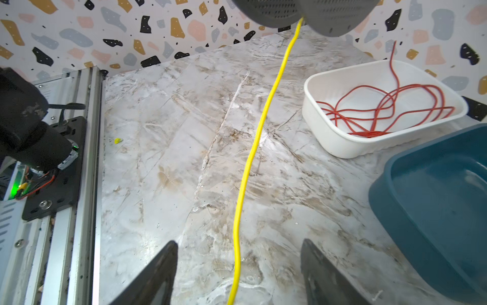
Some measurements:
Suppose you drive the end effector forward by 50 centimeters. Would you still come up short of the white rounded plastic tub at <327, 86>?
A: No
B: Yes
A

Move the jaws to point at the white rounded plastic tub at <327, 86>: how far each way?
A: 18.6 centimeters to the right, then 4.0 centimeters up
B: 18.6 centimeters to the left, then 4.0 centimeters down
C: 18.6 centimeters to the right, then 4.0 centimeters down
D: 18.6 centimeters to the left, then 4.0 centimeters up
A

Is the blue bin at <428, 193> left or right of the robot hand?
A: right
B: left
A

How far in front of the end effector tip, along its axis, is the blue bin at <428, 193>?
A: 6.9 centimeters
B: 14.2 centimeters
B

